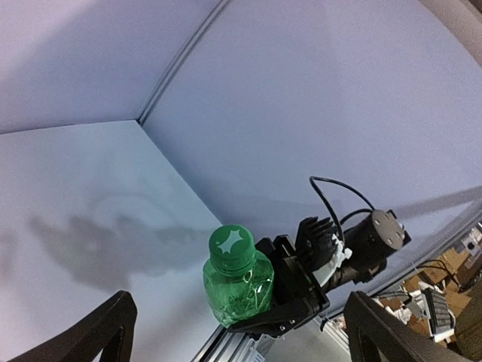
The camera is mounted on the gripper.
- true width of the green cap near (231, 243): 0.029 metres.
